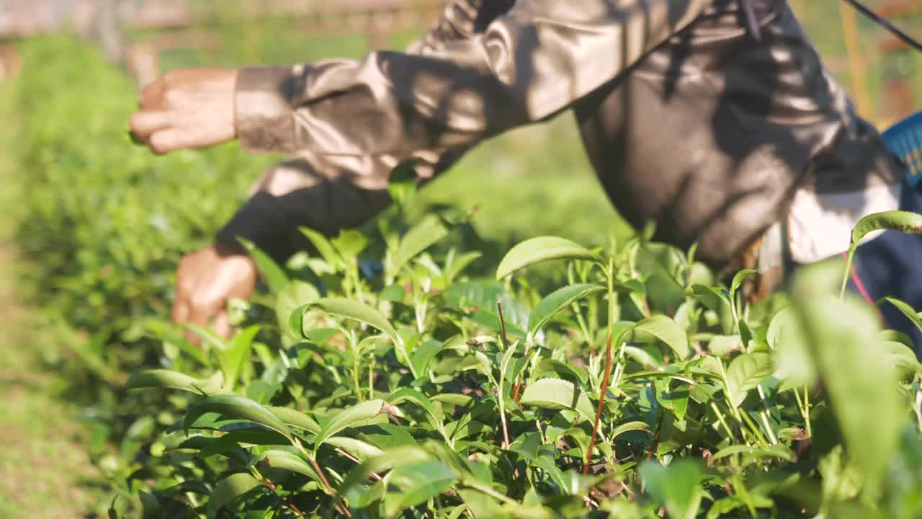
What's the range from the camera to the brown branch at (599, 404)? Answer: 0.908 m
